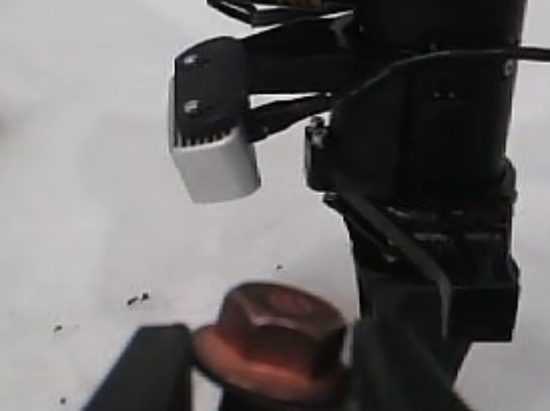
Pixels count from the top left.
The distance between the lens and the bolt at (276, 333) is 11 cm.
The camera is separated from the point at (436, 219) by 30 cm.
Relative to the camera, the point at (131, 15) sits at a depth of 64 cm.
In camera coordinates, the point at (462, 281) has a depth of 29 cm.
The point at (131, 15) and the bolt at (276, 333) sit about 55 cm from each other.
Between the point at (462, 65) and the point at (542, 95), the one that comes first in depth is the point at (462, 65).
